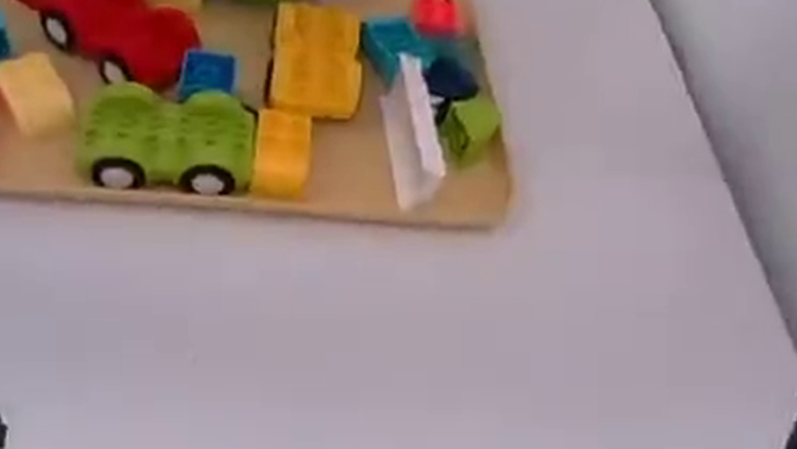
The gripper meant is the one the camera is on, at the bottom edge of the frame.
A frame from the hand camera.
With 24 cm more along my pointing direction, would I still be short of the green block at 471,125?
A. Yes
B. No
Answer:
A
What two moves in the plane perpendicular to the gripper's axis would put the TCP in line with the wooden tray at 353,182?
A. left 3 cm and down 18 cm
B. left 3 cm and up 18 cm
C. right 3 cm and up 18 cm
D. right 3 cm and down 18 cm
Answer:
A
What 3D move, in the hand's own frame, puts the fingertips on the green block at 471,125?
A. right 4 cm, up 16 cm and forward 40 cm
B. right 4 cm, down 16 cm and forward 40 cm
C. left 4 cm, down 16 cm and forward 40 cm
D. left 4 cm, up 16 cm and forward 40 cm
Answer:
B
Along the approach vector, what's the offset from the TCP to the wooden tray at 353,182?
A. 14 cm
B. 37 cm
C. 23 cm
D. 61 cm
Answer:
B
